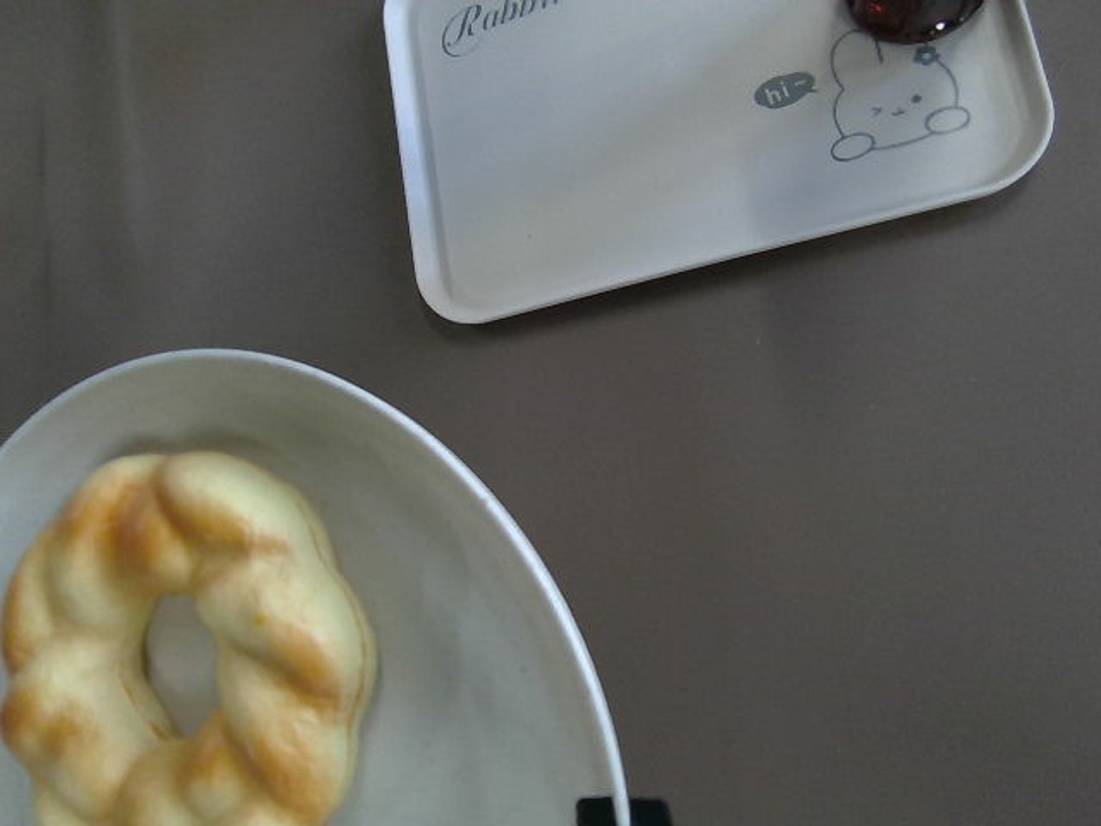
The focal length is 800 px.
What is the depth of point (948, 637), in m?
0.339
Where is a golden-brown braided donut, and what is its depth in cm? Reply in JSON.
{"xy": [203, 525], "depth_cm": 17.4}
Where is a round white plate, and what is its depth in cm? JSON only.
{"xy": [487, 727], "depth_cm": 17.4}
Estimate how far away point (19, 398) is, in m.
0.535
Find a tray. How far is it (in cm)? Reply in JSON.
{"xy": [606, 145], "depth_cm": 41.3}
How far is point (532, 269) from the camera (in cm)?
41.9
